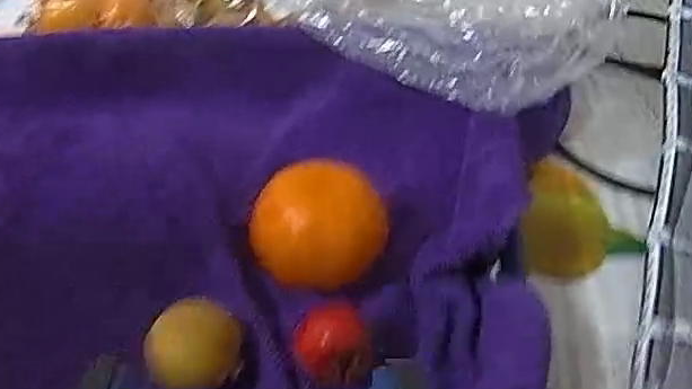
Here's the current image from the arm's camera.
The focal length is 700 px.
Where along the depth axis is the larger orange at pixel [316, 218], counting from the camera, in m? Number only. 0.214
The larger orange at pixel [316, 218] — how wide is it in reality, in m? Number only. 0.044
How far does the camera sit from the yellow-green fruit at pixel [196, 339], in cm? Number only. 19.6
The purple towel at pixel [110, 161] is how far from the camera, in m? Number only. 0.297
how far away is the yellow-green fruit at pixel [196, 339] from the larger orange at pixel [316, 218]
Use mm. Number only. 53
